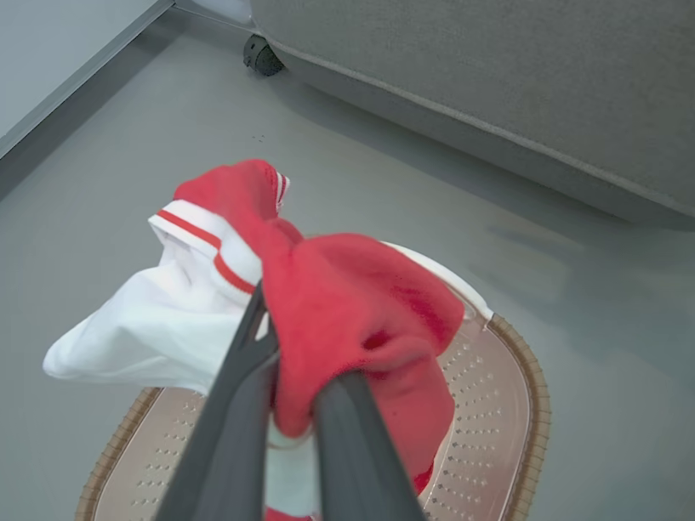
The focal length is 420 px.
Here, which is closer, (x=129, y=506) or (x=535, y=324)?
(x=129, y=506)

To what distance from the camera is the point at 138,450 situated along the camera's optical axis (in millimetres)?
274

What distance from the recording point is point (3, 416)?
0.398 metres

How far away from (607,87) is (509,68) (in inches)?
2.83

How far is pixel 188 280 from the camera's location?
14.1 centimetres

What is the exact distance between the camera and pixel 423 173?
54.4 centimetres

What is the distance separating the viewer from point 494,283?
0.482 metres

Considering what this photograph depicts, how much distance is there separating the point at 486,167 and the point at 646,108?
21.9 centimetres

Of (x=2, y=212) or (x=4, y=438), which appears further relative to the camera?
(x=2, y=212)

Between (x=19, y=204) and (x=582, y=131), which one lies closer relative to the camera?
(x=582, y=131)

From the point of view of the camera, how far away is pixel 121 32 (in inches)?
21.88

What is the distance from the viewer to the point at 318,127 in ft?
1.889

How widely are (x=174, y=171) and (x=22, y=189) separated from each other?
0.232 metres

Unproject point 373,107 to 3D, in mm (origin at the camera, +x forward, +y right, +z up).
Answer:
(508, 31, 182)

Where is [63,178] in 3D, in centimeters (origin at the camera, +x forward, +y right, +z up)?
(53.6, -40.1, 11.8)

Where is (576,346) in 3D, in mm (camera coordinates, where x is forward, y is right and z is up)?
(454, 227, -87)

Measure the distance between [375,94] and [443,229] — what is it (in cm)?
17.1

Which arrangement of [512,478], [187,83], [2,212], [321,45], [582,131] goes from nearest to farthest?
[512,478] < [582,131] < [321,45] < [2,212] < [187,83]

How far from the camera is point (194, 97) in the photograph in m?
0.601

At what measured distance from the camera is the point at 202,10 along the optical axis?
59.3 centimetres

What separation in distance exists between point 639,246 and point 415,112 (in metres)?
0.286

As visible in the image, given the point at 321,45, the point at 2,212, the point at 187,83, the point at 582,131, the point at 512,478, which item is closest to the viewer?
the point at 512,478

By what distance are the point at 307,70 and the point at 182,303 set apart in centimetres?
43.8
